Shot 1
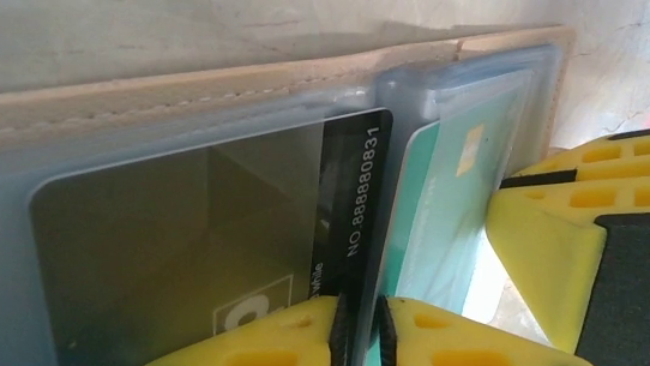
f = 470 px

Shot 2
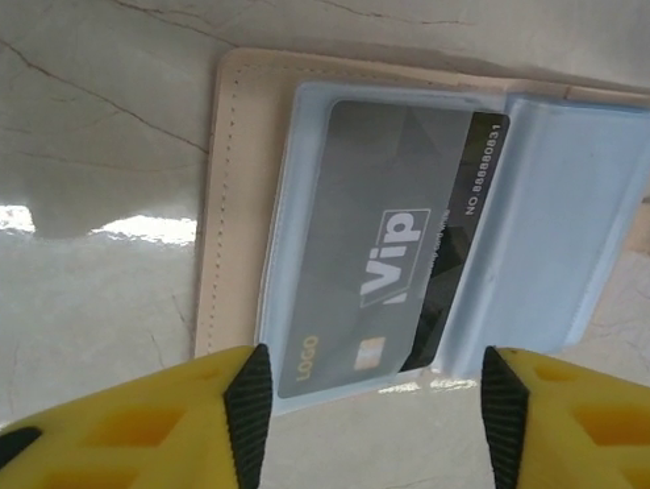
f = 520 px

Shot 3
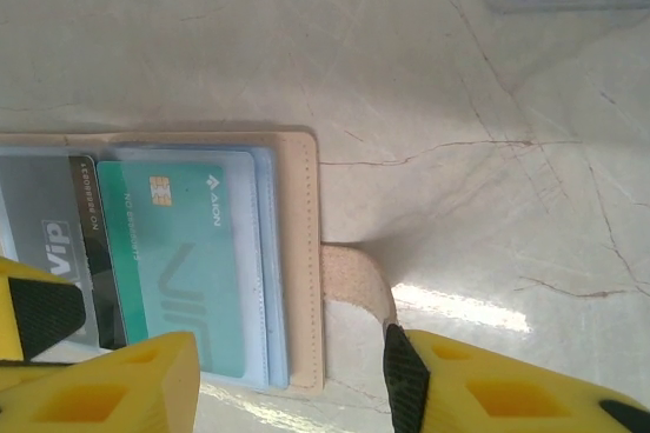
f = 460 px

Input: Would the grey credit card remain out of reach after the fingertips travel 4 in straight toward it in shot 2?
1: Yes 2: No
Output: 2
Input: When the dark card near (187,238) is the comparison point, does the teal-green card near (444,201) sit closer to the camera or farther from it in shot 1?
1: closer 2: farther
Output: 2
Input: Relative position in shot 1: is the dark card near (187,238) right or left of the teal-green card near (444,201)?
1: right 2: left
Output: 2
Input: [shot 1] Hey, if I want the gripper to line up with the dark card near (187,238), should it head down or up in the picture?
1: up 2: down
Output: 1
